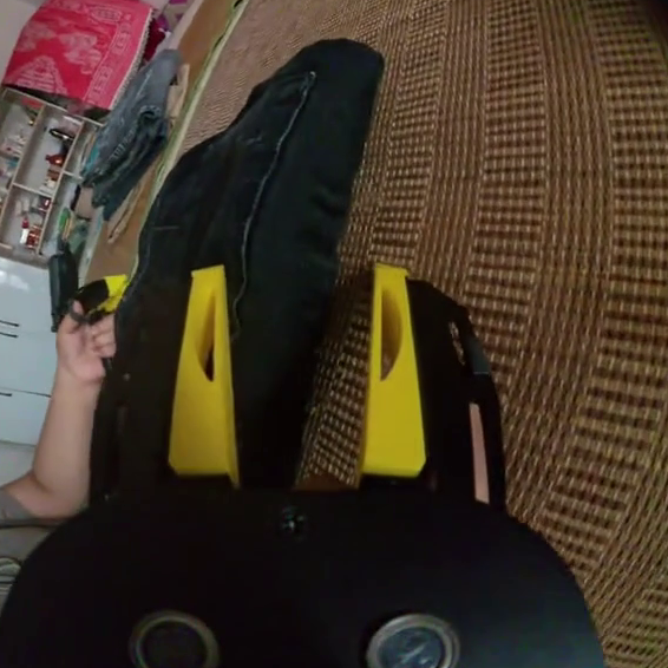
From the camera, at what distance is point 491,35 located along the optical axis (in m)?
0.14

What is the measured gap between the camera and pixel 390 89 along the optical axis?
0.638 feet

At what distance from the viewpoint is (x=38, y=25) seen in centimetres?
122.6

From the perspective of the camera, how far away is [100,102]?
5.968 ft

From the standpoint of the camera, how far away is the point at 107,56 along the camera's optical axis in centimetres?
165.7

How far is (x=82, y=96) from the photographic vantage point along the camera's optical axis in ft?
5.66

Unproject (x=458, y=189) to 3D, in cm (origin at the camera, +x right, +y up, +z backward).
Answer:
(6.7, 7.2, -15.7)

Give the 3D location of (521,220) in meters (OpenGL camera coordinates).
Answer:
(0.087, 0.048, -0.135)

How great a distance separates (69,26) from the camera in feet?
4.51

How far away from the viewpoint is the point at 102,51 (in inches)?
63.59

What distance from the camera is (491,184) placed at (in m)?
0.14
